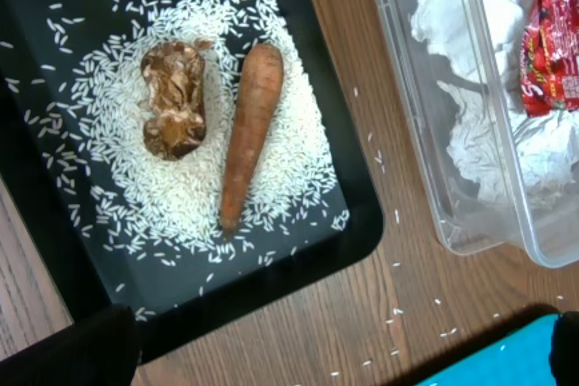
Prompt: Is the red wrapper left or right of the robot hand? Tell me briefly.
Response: Right for the red wrapper.

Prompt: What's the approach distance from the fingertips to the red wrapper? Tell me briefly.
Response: Something like 269mm.

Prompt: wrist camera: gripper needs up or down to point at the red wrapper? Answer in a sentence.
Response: Shift up.

